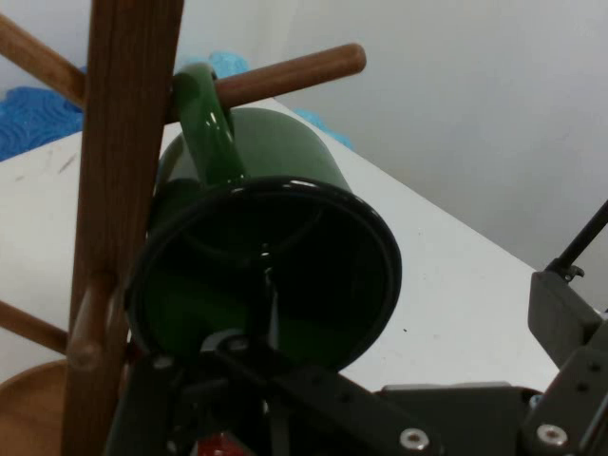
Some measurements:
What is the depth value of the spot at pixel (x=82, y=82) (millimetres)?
173 mm.

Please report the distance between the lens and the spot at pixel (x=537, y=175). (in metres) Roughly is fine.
1.02 m.

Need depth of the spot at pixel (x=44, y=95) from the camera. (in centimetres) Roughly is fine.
63 cm.

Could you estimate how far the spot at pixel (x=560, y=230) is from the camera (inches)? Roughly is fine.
42 in.

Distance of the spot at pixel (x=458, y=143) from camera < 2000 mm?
Yes.

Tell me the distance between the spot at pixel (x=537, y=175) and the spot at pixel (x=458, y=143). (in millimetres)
146 mm.

